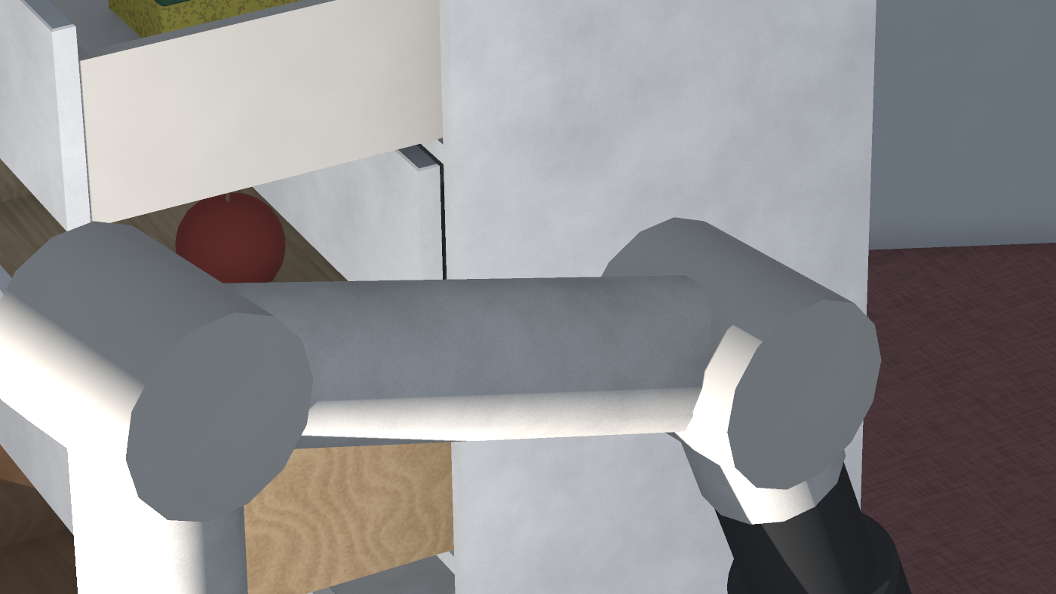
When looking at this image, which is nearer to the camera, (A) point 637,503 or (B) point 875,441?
(A) point 637,503

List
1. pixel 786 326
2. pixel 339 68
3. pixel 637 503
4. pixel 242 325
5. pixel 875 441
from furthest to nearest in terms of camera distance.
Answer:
pixel 875 441 → pixel 637 503 → pixel 339 68 → pixel 786 326 → pixel 242 325

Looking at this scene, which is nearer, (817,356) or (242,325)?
(242,325)

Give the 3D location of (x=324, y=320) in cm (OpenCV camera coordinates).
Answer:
(-7.0, 0.8, 141.4)

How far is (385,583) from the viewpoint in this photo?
92.44 inches

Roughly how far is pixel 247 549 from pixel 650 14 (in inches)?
13.42

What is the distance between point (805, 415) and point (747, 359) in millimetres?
45

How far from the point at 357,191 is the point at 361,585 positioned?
0.316 meters

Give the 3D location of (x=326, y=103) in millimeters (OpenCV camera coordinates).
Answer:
(-98, -94, 1998)

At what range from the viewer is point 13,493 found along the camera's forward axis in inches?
102.13

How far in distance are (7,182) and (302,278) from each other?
20.9 centimetres

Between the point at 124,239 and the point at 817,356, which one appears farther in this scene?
the point at 817,356

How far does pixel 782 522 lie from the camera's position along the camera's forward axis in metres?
1.584

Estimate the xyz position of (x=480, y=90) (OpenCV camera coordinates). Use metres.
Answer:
(-0.023, -0.101, 2.016)

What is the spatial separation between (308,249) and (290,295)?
1.024 meters

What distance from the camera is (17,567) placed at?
2587mm

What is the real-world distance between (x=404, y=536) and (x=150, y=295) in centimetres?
78.3

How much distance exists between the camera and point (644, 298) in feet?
4.916

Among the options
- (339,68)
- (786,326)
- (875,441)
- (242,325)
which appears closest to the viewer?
(242,325)

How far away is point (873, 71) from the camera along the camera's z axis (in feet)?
6.987

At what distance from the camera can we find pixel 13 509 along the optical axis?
2600 mm

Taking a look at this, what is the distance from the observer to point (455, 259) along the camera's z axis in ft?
6.742

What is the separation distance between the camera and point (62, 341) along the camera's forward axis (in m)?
1.377
